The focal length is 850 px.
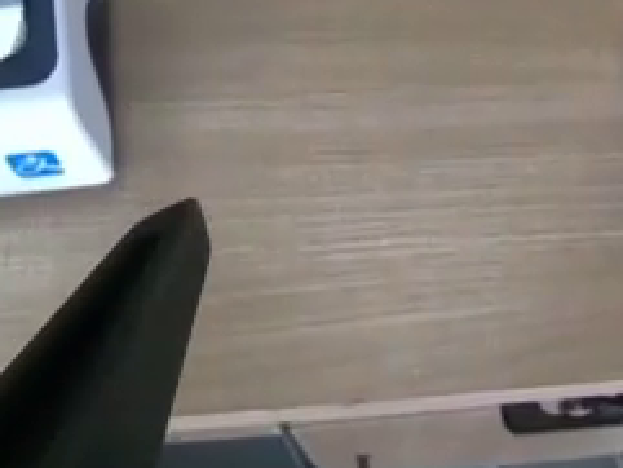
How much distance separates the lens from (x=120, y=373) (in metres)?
0.094

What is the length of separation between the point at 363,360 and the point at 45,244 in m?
0.141

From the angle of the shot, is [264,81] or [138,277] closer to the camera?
[138,277]

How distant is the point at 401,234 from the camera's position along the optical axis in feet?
1.229

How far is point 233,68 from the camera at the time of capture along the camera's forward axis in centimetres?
40.8

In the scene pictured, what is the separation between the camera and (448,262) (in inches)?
14.53

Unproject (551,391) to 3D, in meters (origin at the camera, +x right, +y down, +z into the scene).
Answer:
(0.103, 0.068, 0.351)

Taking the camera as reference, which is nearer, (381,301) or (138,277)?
(138,277)

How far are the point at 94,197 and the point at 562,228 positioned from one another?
0.205 m

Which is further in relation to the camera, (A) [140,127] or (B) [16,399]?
(A) [140,127]

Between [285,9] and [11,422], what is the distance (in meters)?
0.358

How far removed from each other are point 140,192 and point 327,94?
0.094 m

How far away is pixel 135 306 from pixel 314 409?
25.7 cm

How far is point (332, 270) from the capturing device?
0.370 m

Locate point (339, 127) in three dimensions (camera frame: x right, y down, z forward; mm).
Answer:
(15, -48, 395)

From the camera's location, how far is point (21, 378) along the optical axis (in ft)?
0.290

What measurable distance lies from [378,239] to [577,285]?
9.1 centimetres

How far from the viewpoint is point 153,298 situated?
103 mm

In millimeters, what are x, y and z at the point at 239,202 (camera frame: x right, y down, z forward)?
(-30, -13, 382)

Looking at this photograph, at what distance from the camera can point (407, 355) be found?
35.4 cm

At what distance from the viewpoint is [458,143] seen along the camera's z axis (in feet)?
1.281
